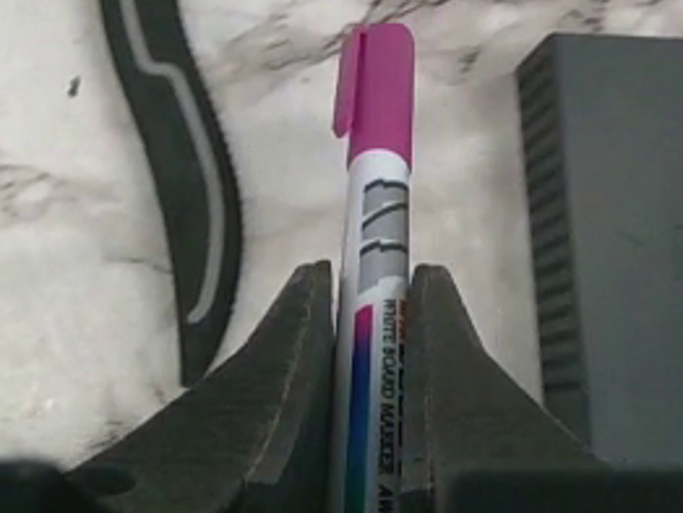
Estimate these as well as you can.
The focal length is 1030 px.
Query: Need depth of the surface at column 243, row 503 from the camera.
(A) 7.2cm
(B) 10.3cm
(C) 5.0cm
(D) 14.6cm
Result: A
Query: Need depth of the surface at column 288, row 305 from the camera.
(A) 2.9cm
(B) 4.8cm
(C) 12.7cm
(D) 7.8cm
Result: C
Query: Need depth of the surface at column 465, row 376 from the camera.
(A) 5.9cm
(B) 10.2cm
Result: B
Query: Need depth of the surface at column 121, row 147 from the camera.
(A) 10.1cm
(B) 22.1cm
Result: B
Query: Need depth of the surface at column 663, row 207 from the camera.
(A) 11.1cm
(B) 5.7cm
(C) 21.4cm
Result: C
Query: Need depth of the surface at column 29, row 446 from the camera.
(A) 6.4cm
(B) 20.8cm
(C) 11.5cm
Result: B
